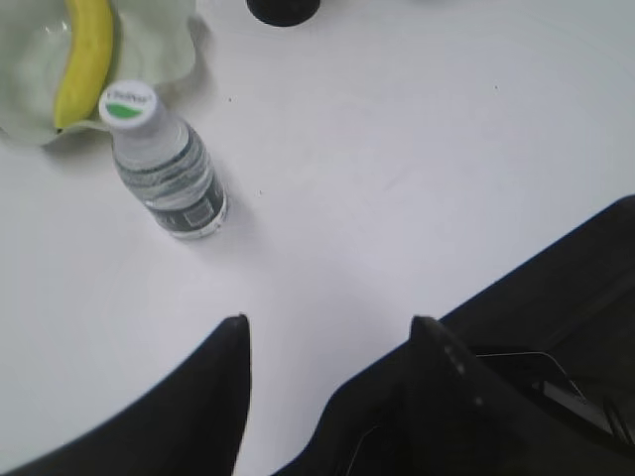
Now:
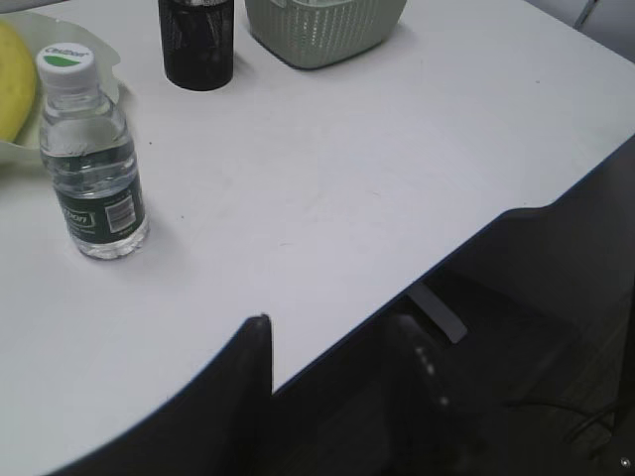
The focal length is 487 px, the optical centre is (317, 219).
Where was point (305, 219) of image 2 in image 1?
[384, 200]
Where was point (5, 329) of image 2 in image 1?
[107, 306]
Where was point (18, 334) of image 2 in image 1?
[118, 312]
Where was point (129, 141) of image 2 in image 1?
[201, 158]
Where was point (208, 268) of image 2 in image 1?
[283, 253]
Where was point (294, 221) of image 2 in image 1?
[372, 202]
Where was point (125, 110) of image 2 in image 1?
[204, 55]
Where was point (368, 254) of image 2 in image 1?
[447, 245]
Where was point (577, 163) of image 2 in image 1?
out of view
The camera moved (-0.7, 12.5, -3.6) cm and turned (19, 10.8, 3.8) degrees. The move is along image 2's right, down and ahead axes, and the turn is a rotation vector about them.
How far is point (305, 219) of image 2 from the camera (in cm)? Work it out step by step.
In image 1: (384, 200)
Lens distortion: small
Corrected for the turn = (384, 200) rotated by (-19, -10.8, -3.8) degrees = (296, 364)
Disparity in y = 364 − 219 = 145 px
Pixels from centre = 364 − 219 = 145 px
Depth = (focal length × move down − pixels from centre × move ahead) ÷ disparity = (487 × 12.5 − 145 × (-3.6)) ÷ 145 = (6087.5 − (-522)) ÷ 145 = 6609.5 ÷ 145 = 45.6 cm
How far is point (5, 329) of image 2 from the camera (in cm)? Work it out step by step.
In image 1: (107, 306)
Lens distortion: small
Corrected for the turn = (107, 306) rotated by (-19, -10.8, -3.8) degrees = (-41, 536)
Disparity in y = 536 − 329 = 207 px
Pixels from centre = 536 − 219 = 317 px
Depth = (focal length × move down − pixels from centre × move ahead) ÷ disparity = (487 × 12.5 − 317 × (-3.6)) ÷ 207 = (6087.5 − (-1141.2)) ÷ 207 = 7228.7 ÷ 207 = 34.9 cm
